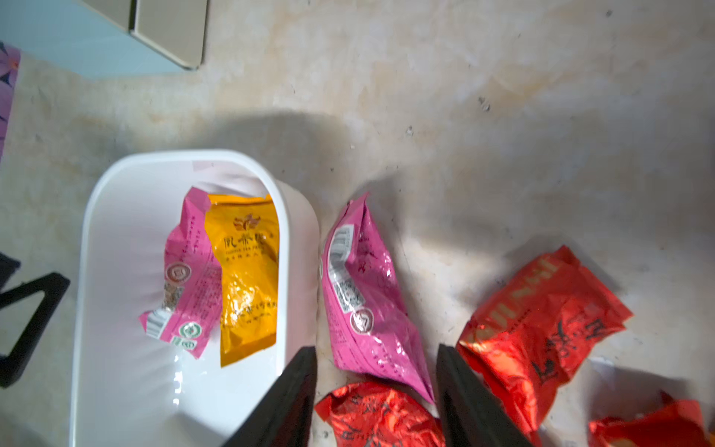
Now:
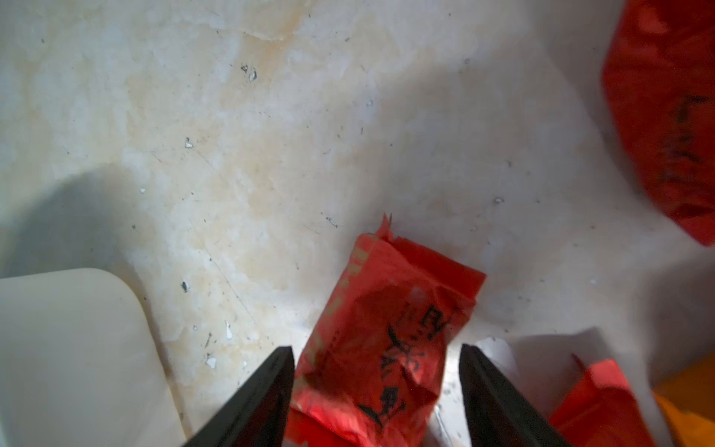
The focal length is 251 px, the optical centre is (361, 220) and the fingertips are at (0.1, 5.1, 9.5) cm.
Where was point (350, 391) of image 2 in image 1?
[528, 351]
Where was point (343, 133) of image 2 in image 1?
[543, 177]
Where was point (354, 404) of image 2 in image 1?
[529, 359]
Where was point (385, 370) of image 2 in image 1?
[547, 348]
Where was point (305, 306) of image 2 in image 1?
[461, 283]
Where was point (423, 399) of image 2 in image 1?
[563, 378]
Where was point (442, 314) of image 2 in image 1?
[602, 327]
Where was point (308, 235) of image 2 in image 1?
[485, 235]
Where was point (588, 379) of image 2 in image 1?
[674, 408]
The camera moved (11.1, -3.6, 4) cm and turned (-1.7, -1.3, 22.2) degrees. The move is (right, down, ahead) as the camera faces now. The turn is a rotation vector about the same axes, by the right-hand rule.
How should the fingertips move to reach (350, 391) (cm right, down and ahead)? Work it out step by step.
Match in image 1: (528, 351)
Lens distortion: small
Without the rotation = (528, 351) rotated by (1.7, 1.3, -22.2) degrees = (571, 270)
Disparity in x = 571 - 350 = 221 px
Pixels from centre = 571 - 361 = 210 px
Depth = (focal length * move right - pixels from centre * move ahead) / disparity = (251 * 11.1 - 210 * 4) / 221 = (2786.1 - 840) / 221 = 1946.1 / 221 = 8.8 cm
Right of the camera ~ -0.4 cm
Down from the camera ~ 5.6 cm
Offset = (right, down, depth) - fingertips = (-0.4, 5.6, 8.8) - (0.1, 5.1, 9.5) = (-0.5, 0.5, -0.7) cm
Would closing now pinch that exact spot? yes
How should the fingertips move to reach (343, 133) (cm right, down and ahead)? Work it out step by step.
Match in image 1: (543, 177)
Lens distortion: small
Without the rotation = (543, 177) rotated by (1.7, 1.3, -22.2) degrees = (521, 100)
Disparity in x = 521 - 343 = 178 px
Pixels from centre = 521 - 361 = 160 px
Depth = (focal length * move right - pixels from centre * move ahead) / disparity = (251 * 11.1 - 160 * 4) / 178 = (2786.1 - 640) / 178 = 2146.1 / 178 = 12.1 cm
Right of the camera ~ -0.9 cm
Down from the camera ~ -3.9 cm
Offset = (right, down, depth) - fingertips = (-0.9, -3.9, 12.1) - (0.1, 5.1, 9.5) = (-1.0, -9.0, 2.6) cm
Would closing now pinch that exact spot? no
